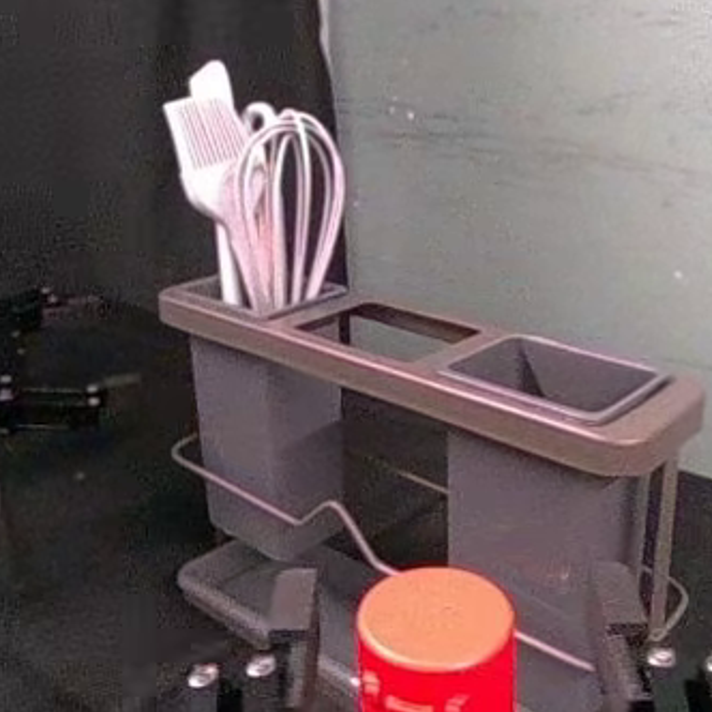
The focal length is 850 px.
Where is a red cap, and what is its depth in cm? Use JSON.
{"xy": [434, 659], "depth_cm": 14.5}
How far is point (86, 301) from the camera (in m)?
0.497
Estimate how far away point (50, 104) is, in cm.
86.2
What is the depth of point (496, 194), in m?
0.919
